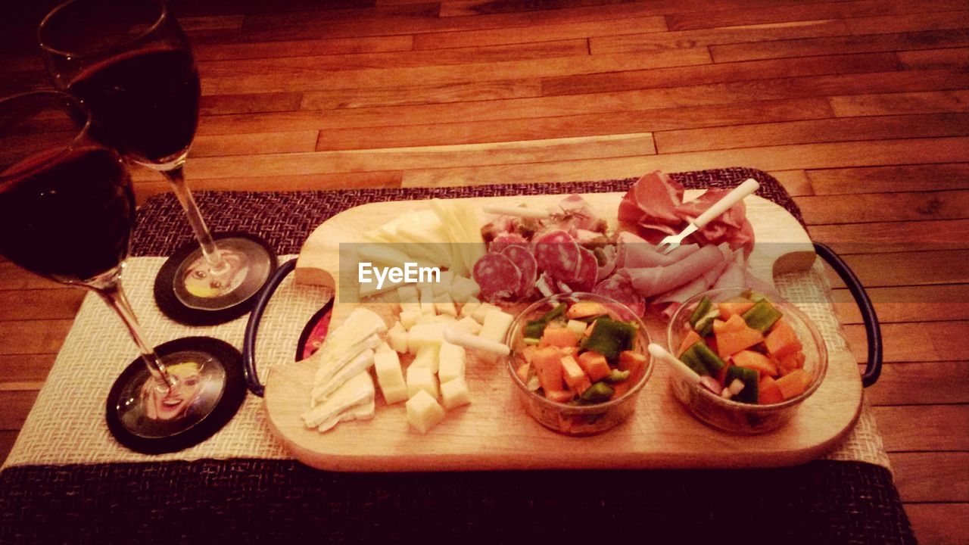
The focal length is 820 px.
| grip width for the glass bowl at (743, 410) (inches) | 3.9 |
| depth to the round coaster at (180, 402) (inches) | 22.1 |
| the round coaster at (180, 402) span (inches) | 4.1 |
